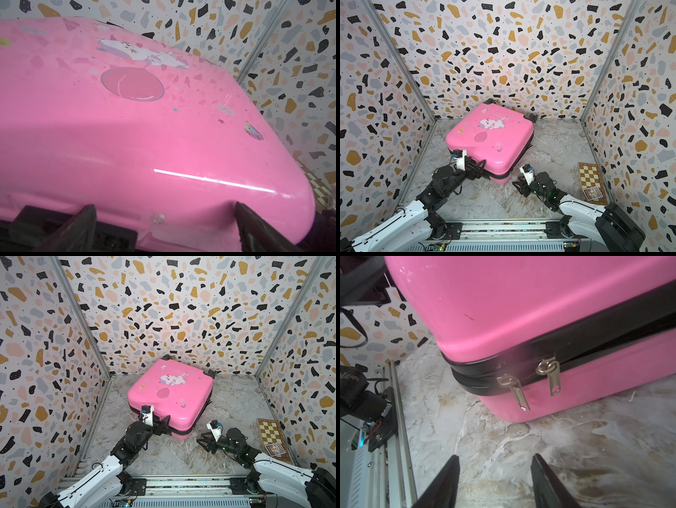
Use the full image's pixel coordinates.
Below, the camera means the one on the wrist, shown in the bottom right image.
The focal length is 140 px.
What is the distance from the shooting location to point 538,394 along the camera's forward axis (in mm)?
147

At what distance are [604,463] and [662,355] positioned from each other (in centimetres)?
11.3

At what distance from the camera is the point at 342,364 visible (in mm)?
478

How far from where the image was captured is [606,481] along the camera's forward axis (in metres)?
0.154

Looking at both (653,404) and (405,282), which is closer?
(405,282)

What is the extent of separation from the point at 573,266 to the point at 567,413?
0.168m

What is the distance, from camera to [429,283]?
0.072 meters

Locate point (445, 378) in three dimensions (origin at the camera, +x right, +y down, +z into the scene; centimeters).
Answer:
(-16.7, -1.0, 35.7)

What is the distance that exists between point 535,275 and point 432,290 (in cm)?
5.6

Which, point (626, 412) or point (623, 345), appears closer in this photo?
point (623, 345)

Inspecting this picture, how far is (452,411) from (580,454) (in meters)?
0.227

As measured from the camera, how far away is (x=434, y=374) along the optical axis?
0.386 m

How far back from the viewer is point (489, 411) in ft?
0.820

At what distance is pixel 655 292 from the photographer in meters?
0.090

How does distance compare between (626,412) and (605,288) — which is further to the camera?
(626,412)

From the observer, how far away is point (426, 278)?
70 millimetres

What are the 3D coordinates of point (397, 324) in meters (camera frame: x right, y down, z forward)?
(-0.451, -0.220, 0.537)
